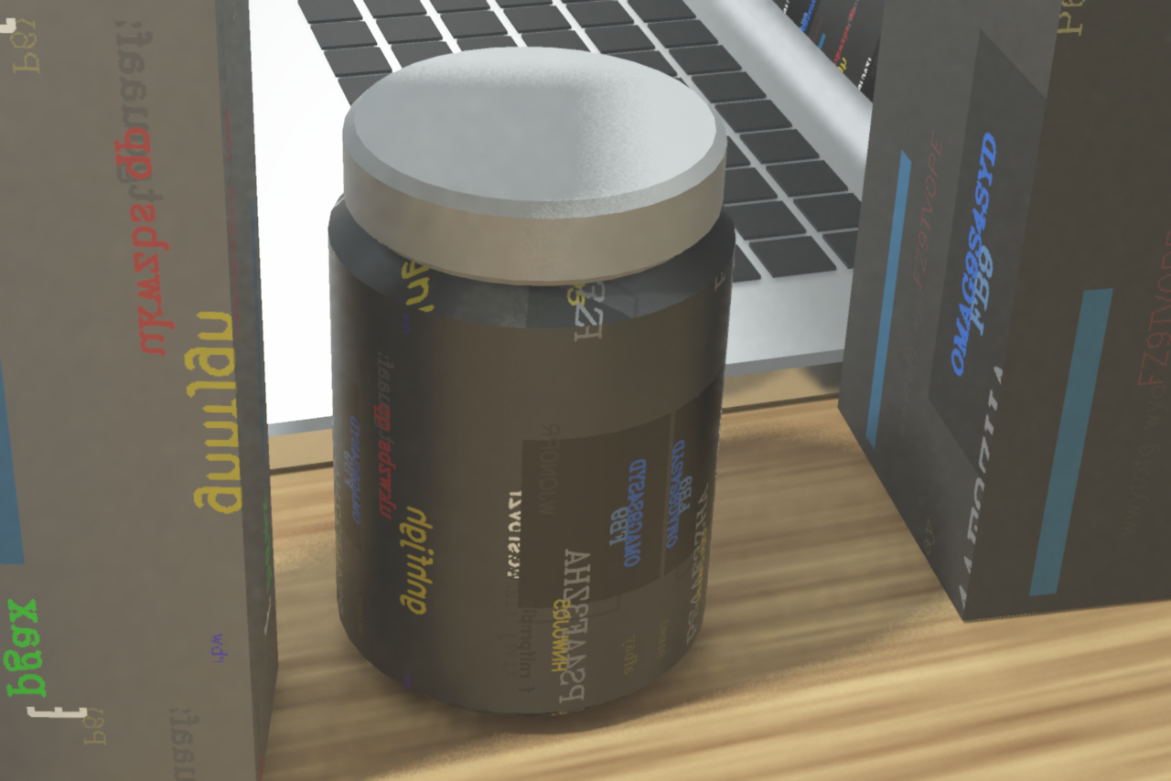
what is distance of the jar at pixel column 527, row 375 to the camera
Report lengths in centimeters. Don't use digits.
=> Thirty-six centimetres
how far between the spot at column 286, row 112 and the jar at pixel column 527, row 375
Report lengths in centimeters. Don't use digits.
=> Twenty-five centimetres
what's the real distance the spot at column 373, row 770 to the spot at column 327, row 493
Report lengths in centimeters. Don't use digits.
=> Nine centimetres
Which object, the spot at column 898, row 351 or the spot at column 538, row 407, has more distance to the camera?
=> The spot at column 898, row 351
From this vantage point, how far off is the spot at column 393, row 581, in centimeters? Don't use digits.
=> Thirty-nine centimetres
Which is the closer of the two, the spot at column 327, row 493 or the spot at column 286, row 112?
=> The spot at column 327, row 493
